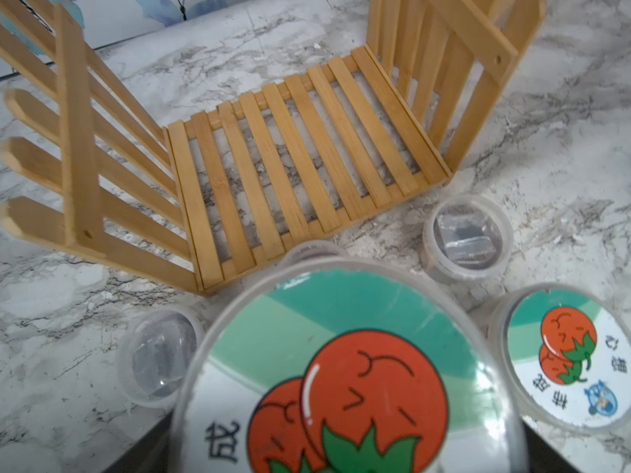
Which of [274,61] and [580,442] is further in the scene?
[274,61]

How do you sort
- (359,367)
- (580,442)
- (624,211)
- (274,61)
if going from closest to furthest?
(359,367) < (580,442) < (624,211) < (274,61)

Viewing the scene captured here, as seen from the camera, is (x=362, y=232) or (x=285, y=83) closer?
(x=362, y=232)

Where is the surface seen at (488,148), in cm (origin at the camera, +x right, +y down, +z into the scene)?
(20.8, -9.9, 30.1)

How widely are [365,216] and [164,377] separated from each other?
214mm

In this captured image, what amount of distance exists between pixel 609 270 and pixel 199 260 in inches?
16.30

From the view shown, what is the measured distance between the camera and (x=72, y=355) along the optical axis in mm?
288

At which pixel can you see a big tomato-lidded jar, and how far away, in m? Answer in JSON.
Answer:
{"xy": [347, 380], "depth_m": 0.057}

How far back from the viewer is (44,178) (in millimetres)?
160

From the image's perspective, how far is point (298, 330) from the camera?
0.202ft

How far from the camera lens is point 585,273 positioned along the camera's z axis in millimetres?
240

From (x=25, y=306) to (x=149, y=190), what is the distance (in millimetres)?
202

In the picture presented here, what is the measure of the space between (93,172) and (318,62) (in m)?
0.310

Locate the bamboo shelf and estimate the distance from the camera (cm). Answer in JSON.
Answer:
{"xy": [297, 163], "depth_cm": 30.6}

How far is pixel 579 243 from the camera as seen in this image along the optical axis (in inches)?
9.87

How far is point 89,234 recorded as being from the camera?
168mm

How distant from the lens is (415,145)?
290 mm

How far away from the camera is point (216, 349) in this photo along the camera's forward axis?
2.48 inches

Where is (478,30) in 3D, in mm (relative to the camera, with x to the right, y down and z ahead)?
(113, -133, 175)
